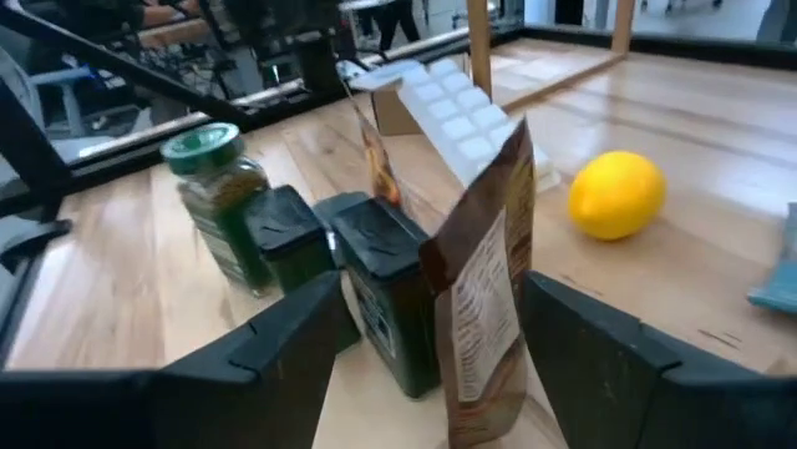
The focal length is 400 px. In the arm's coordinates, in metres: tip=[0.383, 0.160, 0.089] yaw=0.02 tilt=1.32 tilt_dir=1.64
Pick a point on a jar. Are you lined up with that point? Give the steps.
Jar: at (222, 176)
Where the gripper would land if lowered vertically: (435, 291)
Gap right in the image: about -0.115 m
Gap up in the image: about 0.126 m
Image right, in the arm's axes = (cos(yaw), sin(yaw)) = (cos(0.02), sin(0.02)) = (1.000, 0.020)
Image up, in the arm's axes = (-sin(yaw), cos(yaw)) = (-0.020, 1.000)
Move = gap right * image right + gap up * image up = -0.115 * (1.000, 0.020) + 0.126 * (-0.020, 1.000) = (-0.118, 0.124) m
New position = tip + move = (0.383, 0.160) + (-0.118, 0.124) = (0.265, 0.284) m
Distance to move = sqrt((-0.118)^2 + 0.124^2) = 0.171 m
Lined up (within 0.02 m)? 0.171 >= 0.02, so no
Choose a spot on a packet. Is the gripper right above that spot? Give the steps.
Packet: at (477, 253)
Where the gripper would land if lowered vertically: (435, 291)
Gap right in the image: about 0.013 m
Gap up in the image: about 0.012 m
Image right, in the arm's axes = (cos(yaw), sin(yaw)) = (cos(0.02), sin(0.02)) = (1.000, 0.020)
Image up, in the arm's axes = (-sin(yaw), cos(yaw)) = (-0.020, 1.000)
Move = gap right * image right + gap up * image up = 0.013 * (1.000, 0.020) + 0.012 * (-0.020, 1.000) = (0.013, 0.012) m
New position = tip + move = (0.383, 0.160) + (0.013, 0.012) = (0.396, 0.172) m
Distance to move = sqrt(0.013^2 + 0.012^2) = 0.018 m
Lined up (within 0.02 m)? 0.018 < 0.02, so yes
